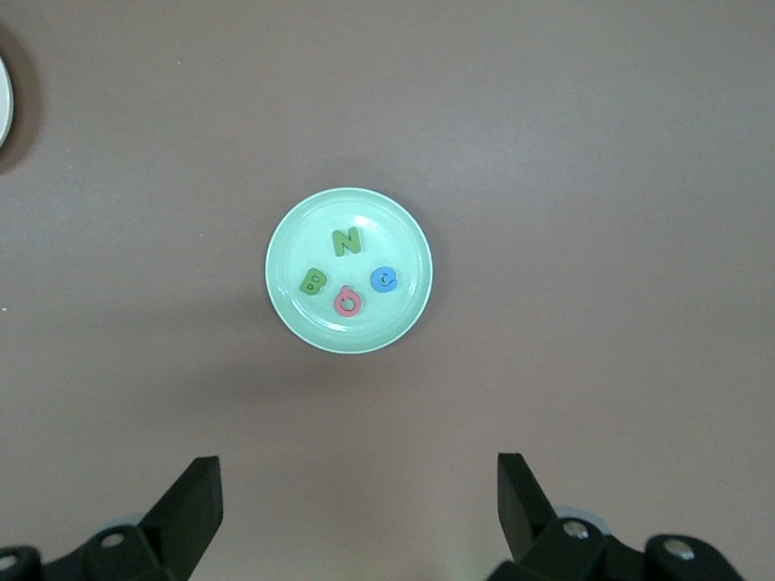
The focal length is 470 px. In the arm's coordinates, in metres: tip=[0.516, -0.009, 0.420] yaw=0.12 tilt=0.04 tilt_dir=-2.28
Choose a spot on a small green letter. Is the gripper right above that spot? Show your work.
Small green letter: at (343, 241)
Going straight down, the gripper lands at: (388, 292)
Gap right in the image ≈ -0.053 m
Gap up in the image ≈ 0.064 m
Image right, in the arm's axes = (cos(yaw), sin(yaw)) = (cos(0.12), sin(0.12)) = (0.993, 0.120)
Image up, in the arm's axes = (-sin(yaw), cos(yaw)) = (-0.120, 0.993)
Move = gap right * image right + gap up * image up = -0.053 * (0.993, 0.120) + 0.064 * (-0.120, 0.993) = (-0.060, 0.057) m
Target = tip + move = (0.516, -0.009) + (-0.060, 0.057) = (0.456, 0.048) m
Distance to move = sqrt((-0.060)^2 + 0.057^2) = 0.083 m
Lined up (within 0.02 m)? 0.083 >= 0.02, so no
